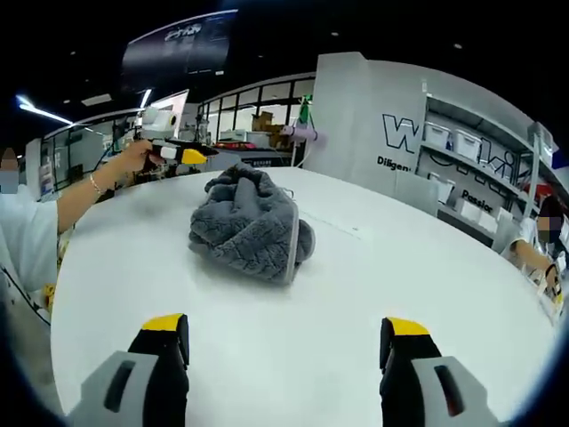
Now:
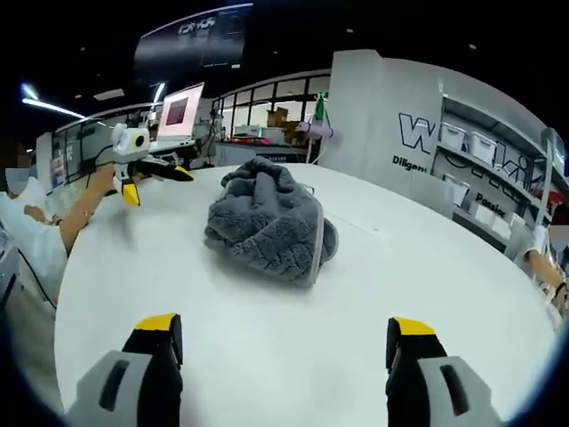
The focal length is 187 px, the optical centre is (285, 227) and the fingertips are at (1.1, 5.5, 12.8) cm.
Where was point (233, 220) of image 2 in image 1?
[213, 224]
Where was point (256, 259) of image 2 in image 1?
[235, 259]
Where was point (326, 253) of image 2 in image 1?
[303, 252]
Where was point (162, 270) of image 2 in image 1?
[149, 273]
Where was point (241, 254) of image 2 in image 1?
[221, 256]
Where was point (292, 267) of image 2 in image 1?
[269, 266]
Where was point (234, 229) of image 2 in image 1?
[214, 232]
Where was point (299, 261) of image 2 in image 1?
[275, 260]
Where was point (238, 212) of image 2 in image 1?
[218, 216]
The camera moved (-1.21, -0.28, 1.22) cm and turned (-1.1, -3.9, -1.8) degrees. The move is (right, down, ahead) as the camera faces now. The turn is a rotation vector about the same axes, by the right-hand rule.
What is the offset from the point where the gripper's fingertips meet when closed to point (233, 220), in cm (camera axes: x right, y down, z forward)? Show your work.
In image 1: (213, 224)
Lens distortion: small
With the camera's turn undone = (213, 224) rotated by (1.1, 3.9, 1.8) degrees = (227, 219)
Parallax in x = 227 - 233 = -6 px, too small to triangulate
Depth ≈ 20.5 cm
Right of the camera = (x - centre x) × depth / focal length = (233 - 285) × 20.5 / 187 = -5.7 cm
Down from the camera = (y - centre y) × depth / focal length = (220 - 227) × 20.5 / 187 = -0.8 cm
Offset = (right, down, depth) - fingertips = (-5.7, -0.8, 20.5) - (1.1, 5.5, 12.8) = (-6.8, -6.3, 7.7) cm
Would closing now pinch that exact spot? no
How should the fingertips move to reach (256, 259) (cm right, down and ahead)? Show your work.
In image 1: (235, 259)
Lens distortion: small
With the camera's turn undone = (235, 259) rotated by (1.1, 3.9, 1.8) degrees = (248, 253)
Parallax in x = 248 - 256 = -8 px, too small to triangulate
Depth ≈ 19.6 cm
Right of the camera = (x - centre x) × depth / focal length = (256 - 285) × 19.6 / 187 = -3.0 cm
Down from the camera = (y - centre y) × depth / focal length = (259 - 227) × 19.6 / 187 = 3.4 cm
Offset = (right, down, depth) - fingertips = (-3.0, 3.4, 19.6) - (1.1, 5.5, 12.8) = (-4.1, -2.1, 6.8) cm
Would closing now pinch that exact spot? no
